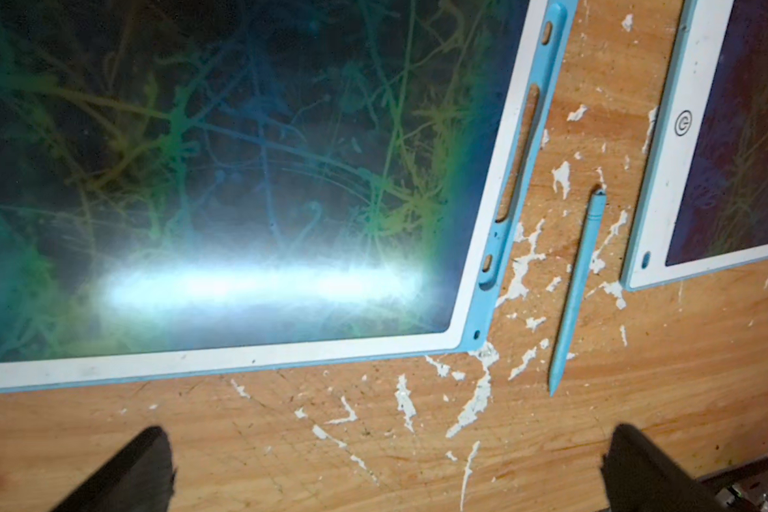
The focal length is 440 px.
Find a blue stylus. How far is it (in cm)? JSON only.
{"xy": [600, 195], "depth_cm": 23.0}
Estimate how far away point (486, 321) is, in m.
0.22
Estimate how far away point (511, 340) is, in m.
0.24
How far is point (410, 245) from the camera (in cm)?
19.0
